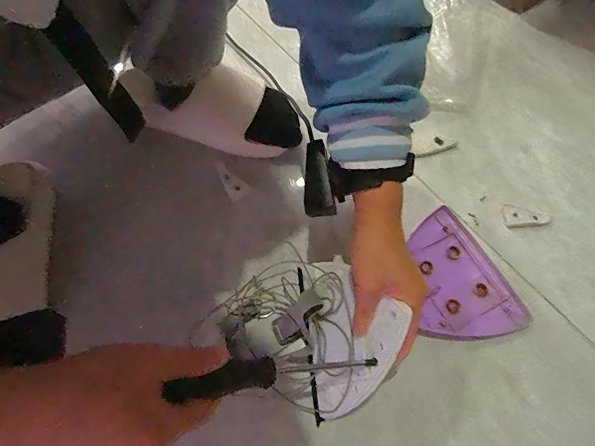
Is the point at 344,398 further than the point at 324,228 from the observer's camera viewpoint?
No

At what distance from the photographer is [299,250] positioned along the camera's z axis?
472 mm

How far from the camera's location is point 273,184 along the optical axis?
0.507m

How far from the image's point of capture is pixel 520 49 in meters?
0.602

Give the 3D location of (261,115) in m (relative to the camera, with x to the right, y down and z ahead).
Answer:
(-0.048, -0.144, 0.510)

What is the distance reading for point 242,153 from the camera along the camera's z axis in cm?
51.4

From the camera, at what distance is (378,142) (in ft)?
1.033

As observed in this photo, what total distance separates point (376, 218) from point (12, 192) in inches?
18.45

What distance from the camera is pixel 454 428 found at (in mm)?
384

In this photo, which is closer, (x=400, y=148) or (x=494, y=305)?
(x=400, y=148)

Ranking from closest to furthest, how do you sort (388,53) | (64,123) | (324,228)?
1. (388,53)
2. (324,228)
3. (64,123)

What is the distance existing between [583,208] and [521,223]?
0.093 metres

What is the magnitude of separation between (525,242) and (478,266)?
75 mm

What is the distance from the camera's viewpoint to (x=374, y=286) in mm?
337

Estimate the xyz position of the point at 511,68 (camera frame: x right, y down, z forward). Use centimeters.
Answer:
(33.8, -24.3, 58.5)

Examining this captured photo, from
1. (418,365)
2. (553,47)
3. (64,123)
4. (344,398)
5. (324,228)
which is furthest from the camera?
(553,47)

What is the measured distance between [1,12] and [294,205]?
0.343m

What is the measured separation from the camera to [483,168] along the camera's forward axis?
51.1 centimetres

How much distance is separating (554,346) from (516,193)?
7.63 inches

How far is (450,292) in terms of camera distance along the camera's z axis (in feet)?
1.400

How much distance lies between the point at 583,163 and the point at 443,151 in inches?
7.66

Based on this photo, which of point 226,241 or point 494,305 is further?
point 226,241

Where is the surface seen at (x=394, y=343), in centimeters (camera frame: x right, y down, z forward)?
(8.6, 10.5, 32.9)
